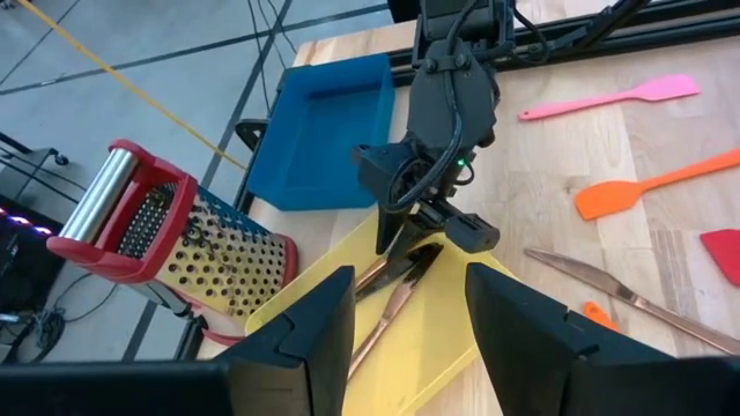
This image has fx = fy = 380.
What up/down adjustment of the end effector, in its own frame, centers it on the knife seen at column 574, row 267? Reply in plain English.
Move the gripper 13.7 centimeters down.
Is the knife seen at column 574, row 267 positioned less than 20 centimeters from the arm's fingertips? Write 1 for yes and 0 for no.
0
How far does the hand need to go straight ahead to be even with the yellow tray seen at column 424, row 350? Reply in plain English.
Roughly 23.3 centimeters.
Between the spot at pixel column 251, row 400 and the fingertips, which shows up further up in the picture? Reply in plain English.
In the picture, the fingertips appear further up.
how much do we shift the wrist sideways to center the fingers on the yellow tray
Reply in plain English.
4.5 centimeters to the right or so.
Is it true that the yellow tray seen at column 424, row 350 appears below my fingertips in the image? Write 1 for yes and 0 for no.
1.
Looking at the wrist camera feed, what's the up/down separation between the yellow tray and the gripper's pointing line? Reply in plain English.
Should be 22.5 centimeters down.
